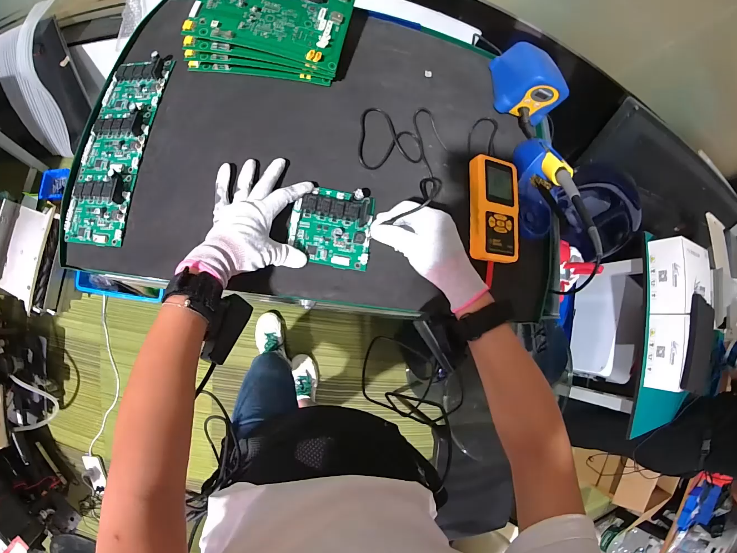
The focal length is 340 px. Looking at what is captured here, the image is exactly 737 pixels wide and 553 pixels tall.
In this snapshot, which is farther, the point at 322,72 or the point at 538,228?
the point at 538,228

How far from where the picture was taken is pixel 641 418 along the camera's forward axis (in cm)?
67.2

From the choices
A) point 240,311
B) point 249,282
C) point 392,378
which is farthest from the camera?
point 392,378

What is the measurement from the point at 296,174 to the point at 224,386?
0.995 meters

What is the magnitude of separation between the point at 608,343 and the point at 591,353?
7.4 cm

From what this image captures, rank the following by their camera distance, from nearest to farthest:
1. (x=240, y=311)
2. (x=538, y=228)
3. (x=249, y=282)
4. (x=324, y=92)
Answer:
(x=240, y=311) < (x=249, y=282) < (x=324, y=92) < (x=538, y=228)

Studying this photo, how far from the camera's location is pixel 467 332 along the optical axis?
0.345 meters

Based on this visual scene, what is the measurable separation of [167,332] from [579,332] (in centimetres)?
123.8

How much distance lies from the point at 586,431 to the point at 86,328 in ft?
6.801

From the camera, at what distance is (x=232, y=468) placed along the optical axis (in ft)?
1.139

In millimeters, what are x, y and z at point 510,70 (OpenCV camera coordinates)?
(227, -331, 441)

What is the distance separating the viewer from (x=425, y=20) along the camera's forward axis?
64.1 cm

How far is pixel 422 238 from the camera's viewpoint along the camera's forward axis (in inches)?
13.79

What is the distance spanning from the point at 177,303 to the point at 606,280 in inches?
50.37

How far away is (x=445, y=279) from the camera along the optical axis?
1.121 ft

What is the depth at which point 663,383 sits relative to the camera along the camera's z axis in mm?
605

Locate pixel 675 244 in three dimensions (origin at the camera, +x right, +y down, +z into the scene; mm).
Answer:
(817, -95, 629)

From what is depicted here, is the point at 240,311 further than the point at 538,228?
No

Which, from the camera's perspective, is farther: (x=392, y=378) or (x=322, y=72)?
(x=392, y=378)

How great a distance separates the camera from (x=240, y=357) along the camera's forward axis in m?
1.239

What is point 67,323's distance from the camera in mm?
966

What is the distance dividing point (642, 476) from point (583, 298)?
31.96 inches

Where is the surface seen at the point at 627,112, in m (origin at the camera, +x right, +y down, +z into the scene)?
(0.705, -0.455, 0.646)
